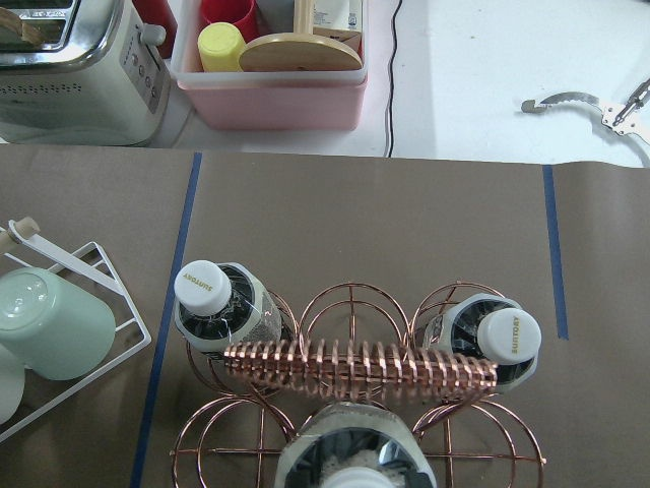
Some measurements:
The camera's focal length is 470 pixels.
Let me know the depth of the spot at pixel x=134, y=154. Answer in cm. Just the number.
56.1
Roughly how far is the spot at pixel x=532, y=422 from the spot at pixel x=74, y=336 in the actual scene? Answer in cm. Just the number.
40.6
Camera distance of the spot at pixel x=621, y=82? Answer in cm. Just the number.
67.8
